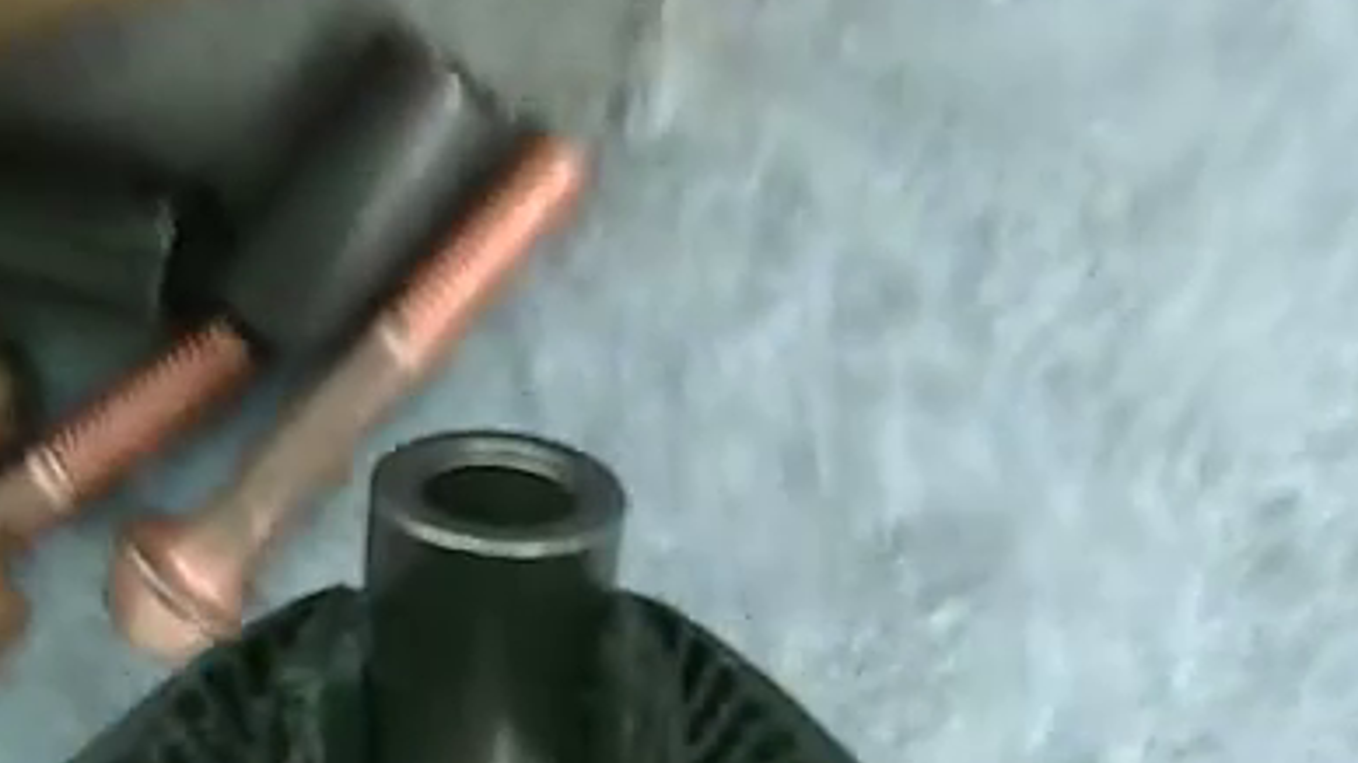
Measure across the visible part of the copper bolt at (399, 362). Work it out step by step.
True size ≈ 7.5 cm
Endpoints: (126, 636), (591, 171)
Size in the image = √((591 − 126)² + (636 − 171)²) = 658 px
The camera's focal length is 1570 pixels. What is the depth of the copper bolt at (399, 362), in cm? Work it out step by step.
Distance = focal length × true size ÷ size in the image = 1570 × 7.5 ÷ 658 = 17.9 cm
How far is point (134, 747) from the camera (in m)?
0.103
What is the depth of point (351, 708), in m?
0.116
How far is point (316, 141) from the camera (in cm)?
17.3
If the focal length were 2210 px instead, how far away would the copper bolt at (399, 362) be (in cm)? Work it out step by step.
Distance = focal length × true size ÷ size in the image = 2210 × 7.5 ÷ 658 = 25.2 cm
